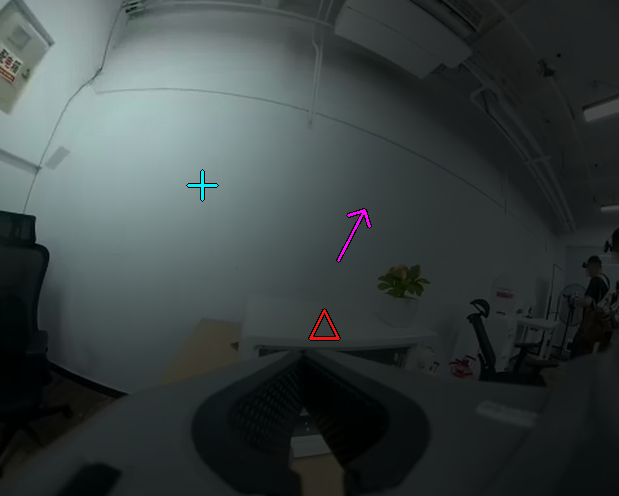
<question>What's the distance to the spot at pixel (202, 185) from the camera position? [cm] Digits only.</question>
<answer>98.8</answer>
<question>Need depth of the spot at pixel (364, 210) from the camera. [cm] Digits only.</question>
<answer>126.9</answer>
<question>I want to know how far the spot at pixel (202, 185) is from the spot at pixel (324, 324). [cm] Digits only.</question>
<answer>101.8</answer>
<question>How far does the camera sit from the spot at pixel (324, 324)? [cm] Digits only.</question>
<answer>36.5</answer>
